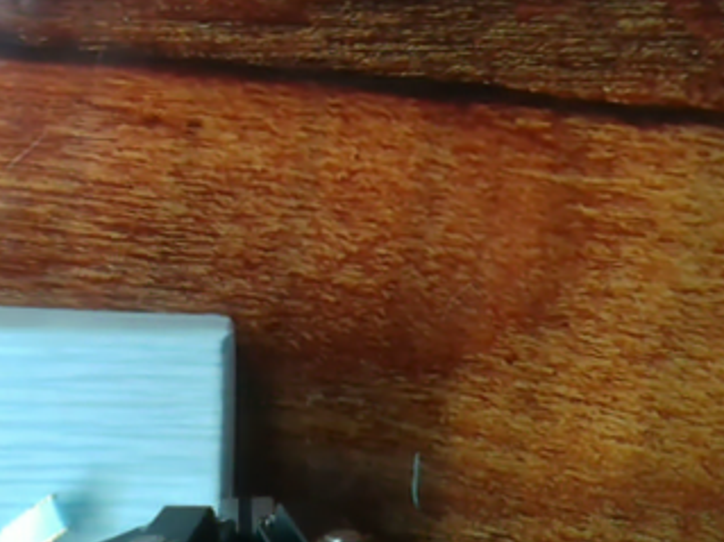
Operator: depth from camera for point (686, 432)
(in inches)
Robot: 12.6 in
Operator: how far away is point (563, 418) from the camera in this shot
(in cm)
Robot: 32.5 cm
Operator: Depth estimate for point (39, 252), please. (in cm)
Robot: 34.2 cm
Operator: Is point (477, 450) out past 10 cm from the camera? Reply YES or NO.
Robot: YES
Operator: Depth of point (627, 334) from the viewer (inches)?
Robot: 12.7 in
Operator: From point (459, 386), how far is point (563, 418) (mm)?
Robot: 33 mm
